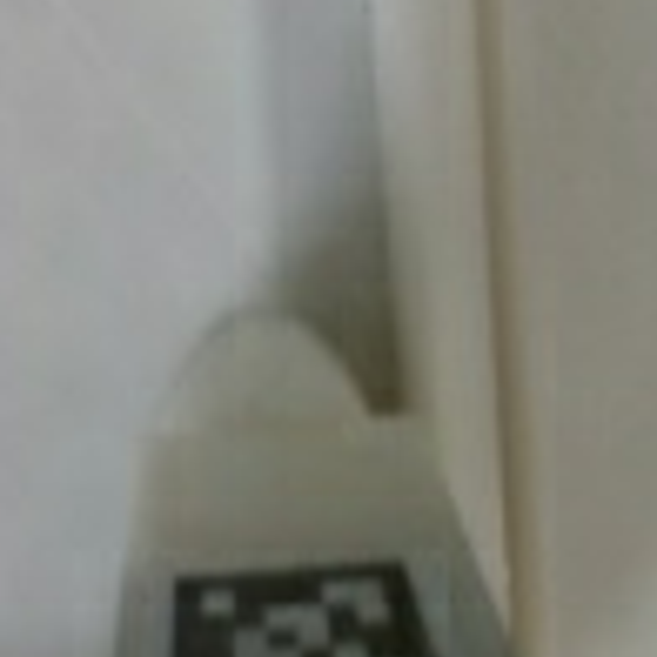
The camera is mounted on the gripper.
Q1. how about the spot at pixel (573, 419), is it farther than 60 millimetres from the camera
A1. Yes.

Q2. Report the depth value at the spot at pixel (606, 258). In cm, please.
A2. 11.1 centimetres.

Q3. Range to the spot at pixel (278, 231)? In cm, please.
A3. 13.2 centimetres.

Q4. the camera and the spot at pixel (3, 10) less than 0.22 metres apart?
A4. Yes.

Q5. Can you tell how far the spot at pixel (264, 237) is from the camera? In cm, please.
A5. 13.2 centimetres.

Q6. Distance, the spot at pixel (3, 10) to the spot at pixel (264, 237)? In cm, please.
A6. 3.5 centimetres.

